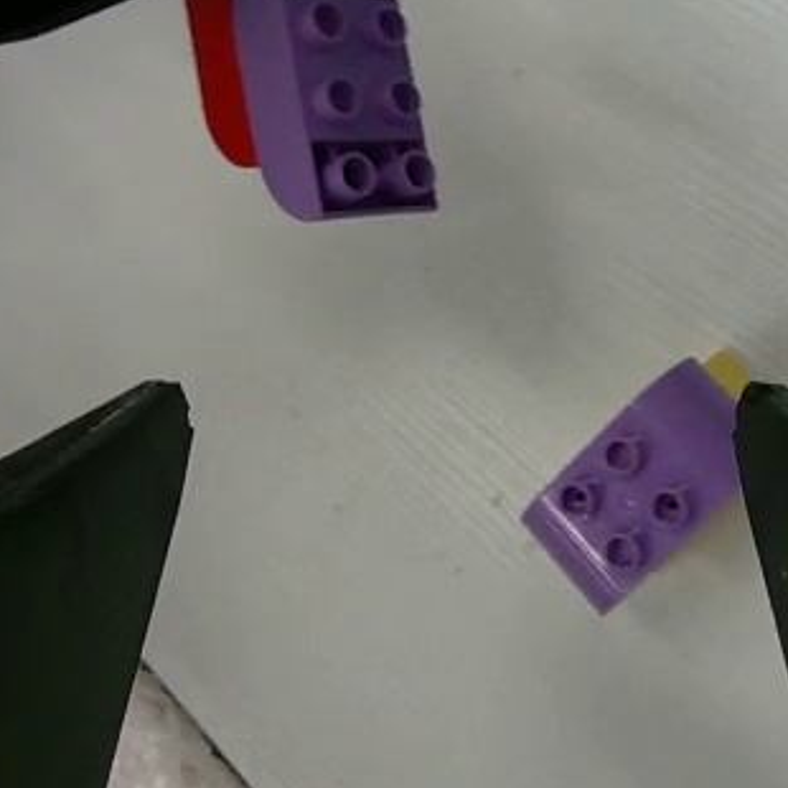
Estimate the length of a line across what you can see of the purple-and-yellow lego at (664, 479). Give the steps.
True size ≈ 3.1 cm
Edges: (609, 425), (707, 522)
Size in the image = √((707 - 609)² + (522 - 425)²) = 138 px
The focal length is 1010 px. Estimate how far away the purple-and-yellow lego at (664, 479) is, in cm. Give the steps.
Depth = focal length · true size / size in the image = 1010 · 3.1 / 138 = 22.7 cm
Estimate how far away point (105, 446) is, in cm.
11.9
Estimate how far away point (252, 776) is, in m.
0.356
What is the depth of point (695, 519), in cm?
22.8
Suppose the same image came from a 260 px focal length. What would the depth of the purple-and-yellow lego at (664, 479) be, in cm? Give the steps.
Depth = focal length · true size / size in the image = 260 · 3.1 / 138 = 5.8 cm
